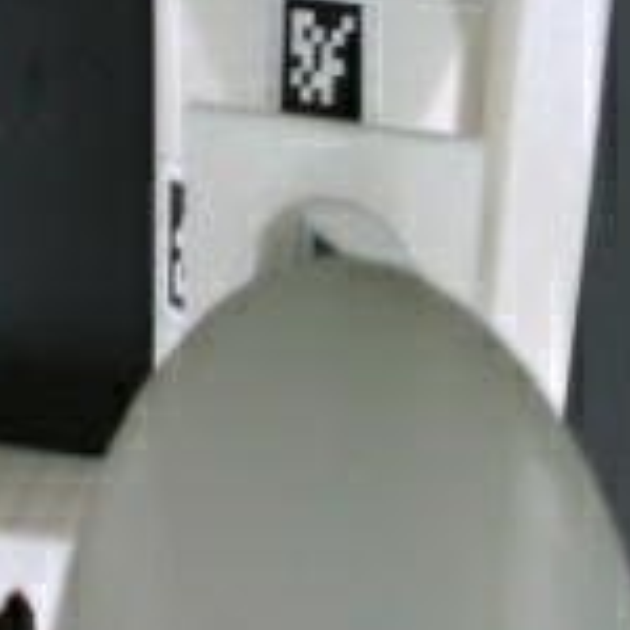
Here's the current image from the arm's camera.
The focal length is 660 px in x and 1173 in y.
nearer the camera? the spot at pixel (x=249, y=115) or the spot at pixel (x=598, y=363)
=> spot at pixel (x=249, y=115)
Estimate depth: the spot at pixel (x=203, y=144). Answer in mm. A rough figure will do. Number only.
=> 123
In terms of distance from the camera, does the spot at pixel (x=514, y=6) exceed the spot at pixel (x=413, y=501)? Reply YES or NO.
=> YES.
